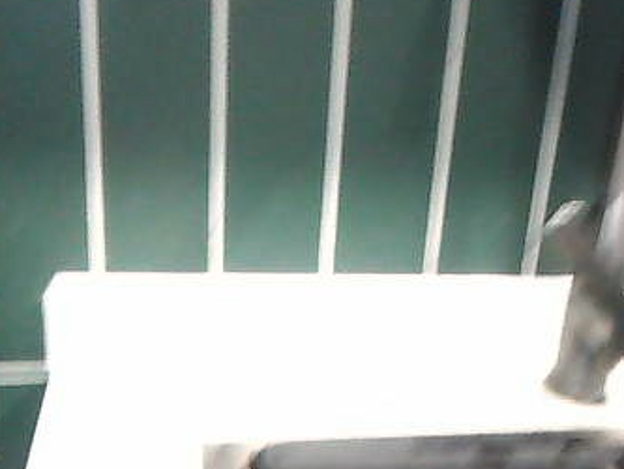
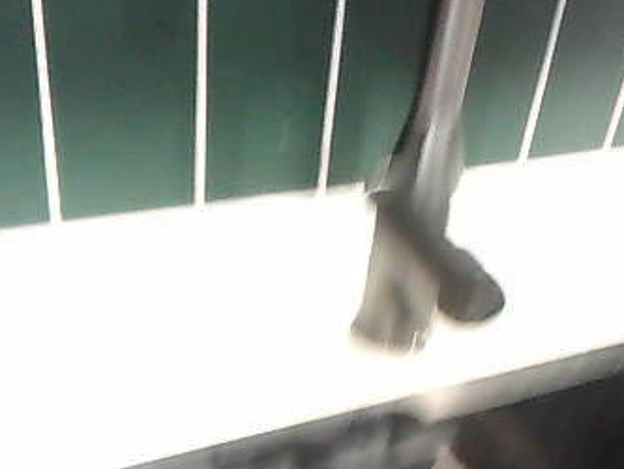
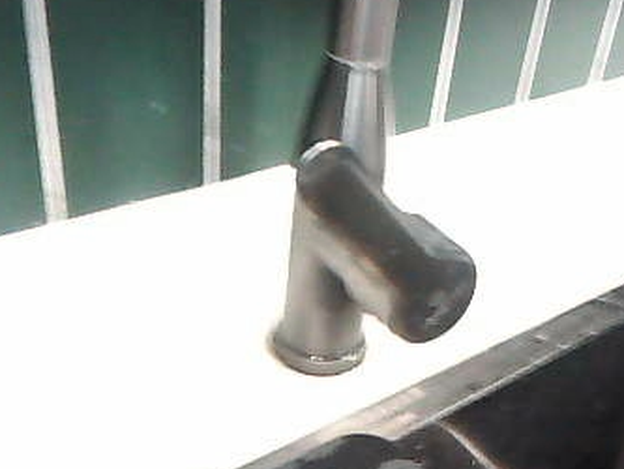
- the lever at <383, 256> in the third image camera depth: 11.5 inches
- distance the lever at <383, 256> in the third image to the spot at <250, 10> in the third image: 6.1 inches
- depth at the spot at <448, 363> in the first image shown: 24.2 inches
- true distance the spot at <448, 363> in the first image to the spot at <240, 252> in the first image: 6.8 inches
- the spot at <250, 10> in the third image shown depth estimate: 15.4 inches
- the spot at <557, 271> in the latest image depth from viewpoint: 19.1 inches
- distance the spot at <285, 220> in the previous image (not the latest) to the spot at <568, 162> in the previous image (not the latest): 8.9 inches
